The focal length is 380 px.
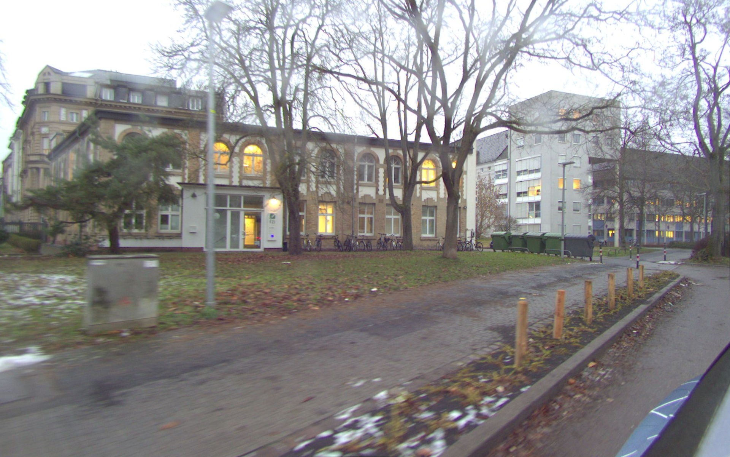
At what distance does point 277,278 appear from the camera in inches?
371

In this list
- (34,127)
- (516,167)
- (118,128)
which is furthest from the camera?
(516,167)

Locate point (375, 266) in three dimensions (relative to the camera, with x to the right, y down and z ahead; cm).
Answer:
(49, 135, 1251)

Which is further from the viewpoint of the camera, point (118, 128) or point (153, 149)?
point (118, 128)

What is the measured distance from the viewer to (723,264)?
18291mm

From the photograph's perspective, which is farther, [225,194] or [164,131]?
[225,194]

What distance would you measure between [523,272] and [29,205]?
1819 centimetres

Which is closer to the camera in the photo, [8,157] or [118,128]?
[118,128]

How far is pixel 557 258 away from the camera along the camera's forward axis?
17594 millimetres

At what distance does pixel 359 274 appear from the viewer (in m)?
10.3

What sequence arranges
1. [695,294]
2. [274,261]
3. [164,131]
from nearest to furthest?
[695,294] < [274,261] < [164,131]

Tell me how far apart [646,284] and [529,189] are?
48611mm

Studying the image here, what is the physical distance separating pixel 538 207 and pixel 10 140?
8753 centimetres

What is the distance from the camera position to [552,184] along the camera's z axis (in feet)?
166

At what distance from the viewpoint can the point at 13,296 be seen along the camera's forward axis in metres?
6.97

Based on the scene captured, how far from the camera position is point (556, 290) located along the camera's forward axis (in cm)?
857

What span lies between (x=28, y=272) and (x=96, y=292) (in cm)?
798

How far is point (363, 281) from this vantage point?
9.26m

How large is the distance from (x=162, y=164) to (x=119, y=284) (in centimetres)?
1589

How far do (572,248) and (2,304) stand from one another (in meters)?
22.9

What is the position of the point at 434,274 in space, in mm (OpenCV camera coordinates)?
(2106, 1359, 10666)

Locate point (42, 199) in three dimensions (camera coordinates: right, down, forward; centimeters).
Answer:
(-1195, -88, 1420)

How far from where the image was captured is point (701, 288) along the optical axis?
10.4m
